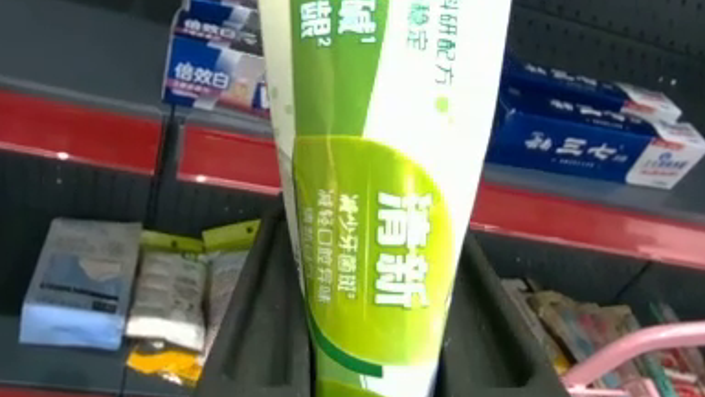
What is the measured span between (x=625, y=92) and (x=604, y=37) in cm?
21.0

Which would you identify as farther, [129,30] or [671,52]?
[671,52]

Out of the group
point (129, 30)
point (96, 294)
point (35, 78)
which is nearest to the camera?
point (35, 78)

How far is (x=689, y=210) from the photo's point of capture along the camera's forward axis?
60.8cm

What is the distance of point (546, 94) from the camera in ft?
1.863

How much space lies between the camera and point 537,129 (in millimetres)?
535

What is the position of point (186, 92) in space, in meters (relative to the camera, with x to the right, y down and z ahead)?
(-0.125, -0.078, 0.446)

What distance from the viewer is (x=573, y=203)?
555 millimetres

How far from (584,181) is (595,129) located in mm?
56

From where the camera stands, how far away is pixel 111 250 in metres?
0.790

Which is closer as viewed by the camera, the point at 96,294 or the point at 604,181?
the point at 604,181

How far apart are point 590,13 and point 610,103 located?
0.237 metres

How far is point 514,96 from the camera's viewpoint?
536 mm

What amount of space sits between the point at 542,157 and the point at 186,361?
0.486m

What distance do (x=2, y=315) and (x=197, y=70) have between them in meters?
0.491

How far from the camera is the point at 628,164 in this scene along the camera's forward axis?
23.52 inches

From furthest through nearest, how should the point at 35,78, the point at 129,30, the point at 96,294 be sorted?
1. the point at 96,294
2. the point at 129,30
3. the point at 35,78

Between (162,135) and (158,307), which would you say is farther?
(158,307)

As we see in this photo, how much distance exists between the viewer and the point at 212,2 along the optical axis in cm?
47.6

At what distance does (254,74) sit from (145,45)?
0.124 meters

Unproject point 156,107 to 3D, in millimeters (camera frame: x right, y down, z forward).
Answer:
(-145, -66, 439)

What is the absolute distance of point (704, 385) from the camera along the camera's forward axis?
1.078m

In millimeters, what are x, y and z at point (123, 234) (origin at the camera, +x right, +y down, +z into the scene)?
(-323, 51, 824)
